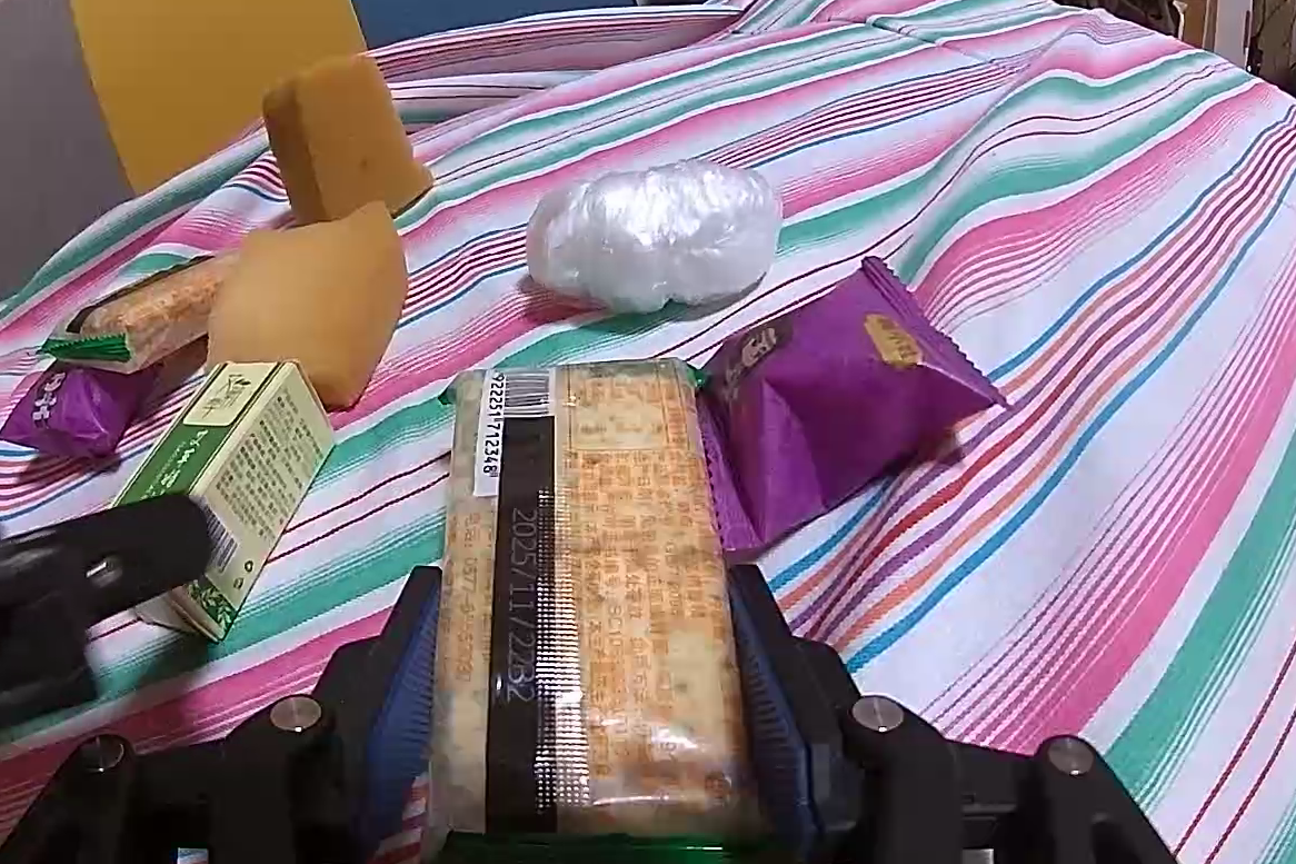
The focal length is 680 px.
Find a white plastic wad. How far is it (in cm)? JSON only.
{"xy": [655, 236], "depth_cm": 18.3}
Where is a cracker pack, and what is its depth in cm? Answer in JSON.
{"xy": [588, 603], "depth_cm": 10.4}
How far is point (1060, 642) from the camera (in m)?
0.094
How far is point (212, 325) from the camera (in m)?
0.200
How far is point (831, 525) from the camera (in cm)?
12.7
